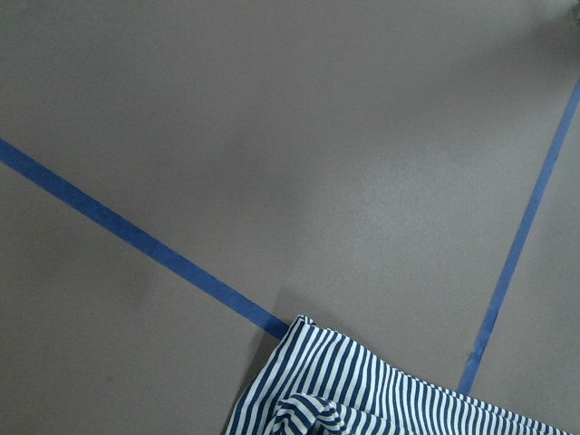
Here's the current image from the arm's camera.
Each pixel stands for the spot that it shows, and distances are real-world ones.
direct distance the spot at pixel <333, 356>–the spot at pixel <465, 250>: 125 millimetres
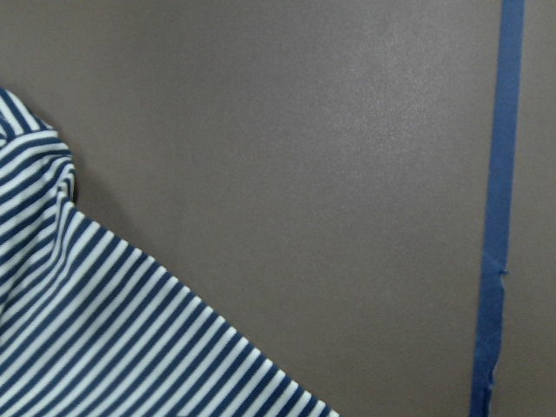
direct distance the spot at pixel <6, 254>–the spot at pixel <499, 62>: 224 millimetres
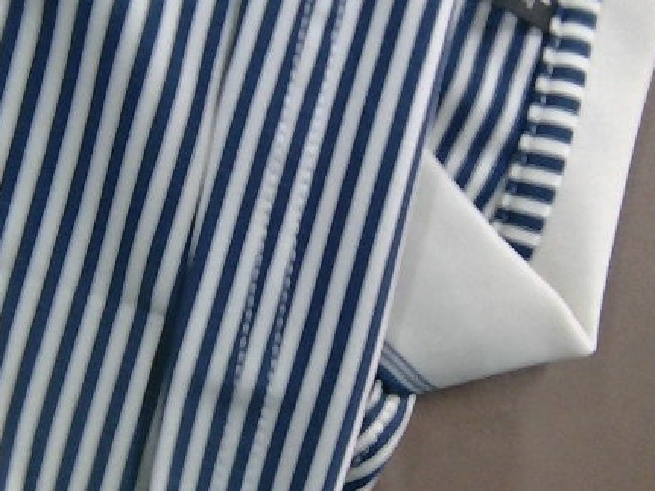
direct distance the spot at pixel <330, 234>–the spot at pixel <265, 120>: 26 millimetres
